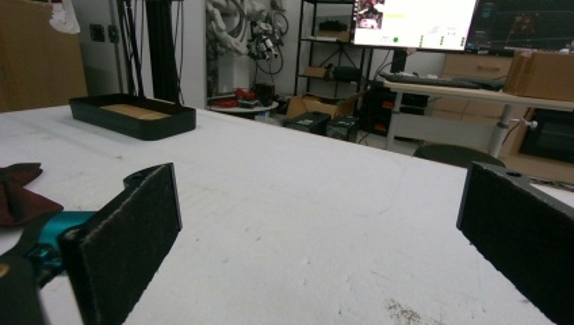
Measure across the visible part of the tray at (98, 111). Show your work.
Actual span ≈ 19.8 cm
Edge pixels: (71, 105), (194, 128)
Span in the image = √((194 − 71)² + (128 − 105)²) = 125 px
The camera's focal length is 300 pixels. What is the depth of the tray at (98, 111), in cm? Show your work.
Depth = focal length × actual span / span in the image = 300 × 19.8 / 125 = 47.5 cm
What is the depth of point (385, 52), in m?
2.93
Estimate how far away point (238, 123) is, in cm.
51.2
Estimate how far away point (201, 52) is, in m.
2.36
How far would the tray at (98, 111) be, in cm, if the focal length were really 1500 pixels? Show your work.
Depth = focal length × actual span / span in the image = 1500 × 19.8 / 125 = 237.6 cm
